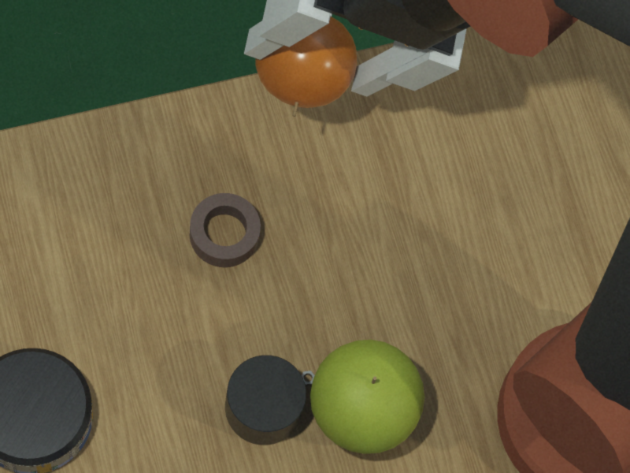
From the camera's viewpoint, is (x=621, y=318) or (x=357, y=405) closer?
(x=621, y=318)

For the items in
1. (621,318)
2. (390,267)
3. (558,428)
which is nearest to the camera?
(621,318)

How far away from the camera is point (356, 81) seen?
1354 mm

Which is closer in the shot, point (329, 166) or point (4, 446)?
point (4, 446)

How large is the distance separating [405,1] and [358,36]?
1.000 m

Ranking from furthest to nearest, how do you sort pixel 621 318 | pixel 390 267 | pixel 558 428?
pixel 390 267
pixel 558 428
pixel 621 318

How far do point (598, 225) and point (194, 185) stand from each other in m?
0.308

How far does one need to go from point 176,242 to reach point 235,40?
762 millimetres

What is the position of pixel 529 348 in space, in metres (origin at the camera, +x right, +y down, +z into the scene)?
(0.155, 0.081, 1.371)

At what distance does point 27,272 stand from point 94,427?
128mm

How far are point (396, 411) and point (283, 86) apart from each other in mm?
240

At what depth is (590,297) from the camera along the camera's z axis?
4.676 ft

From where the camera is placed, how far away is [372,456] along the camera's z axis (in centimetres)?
136.9

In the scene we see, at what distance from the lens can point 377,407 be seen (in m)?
1.307

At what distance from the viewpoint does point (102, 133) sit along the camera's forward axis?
1438mm

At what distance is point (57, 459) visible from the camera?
1.319 meters

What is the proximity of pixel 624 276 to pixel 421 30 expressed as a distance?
0.718 ft

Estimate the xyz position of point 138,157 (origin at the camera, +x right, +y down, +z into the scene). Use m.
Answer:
(-0.133, -0.060, 1.434)

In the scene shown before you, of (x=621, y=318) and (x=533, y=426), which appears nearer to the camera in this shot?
(x=621, y=318)

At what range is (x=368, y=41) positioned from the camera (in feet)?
7.068

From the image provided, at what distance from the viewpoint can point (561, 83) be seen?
148.5 centimetres

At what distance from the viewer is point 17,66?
2.108 metres

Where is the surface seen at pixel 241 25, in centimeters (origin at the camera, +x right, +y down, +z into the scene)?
(-8.3, -23.8, 214.8)
